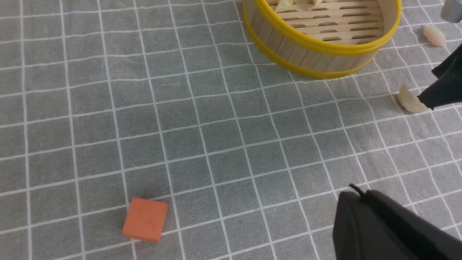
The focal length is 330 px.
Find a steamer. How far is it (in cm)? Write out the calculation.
Location: (317, 46)
Opposite edges: (251, 39), (389, 39)
Size in pixels = 389 - 251 = 138 px
Physical size: about 18.6 cm
Distance = focal length * physical size / size in pixels = 330 * 18.6 / 138 = 44.5 cm
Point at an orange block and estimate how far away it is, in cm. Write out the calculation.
Location: (145, 219)
Opposite edges: (126, 216), (164, 223)
Size in pixels = sqrt((164 - 126)^2 + (223 - 216)^2) = 39 px
Physical size: about 3.7 cm
Distance = focal length * physical size / size in pixels = 330 * 3.7 / 39 = 31.3 cm
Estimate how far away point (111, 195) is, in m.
0.35
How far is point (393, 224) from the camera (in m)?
0.10
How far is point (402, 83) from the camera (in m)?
0.50
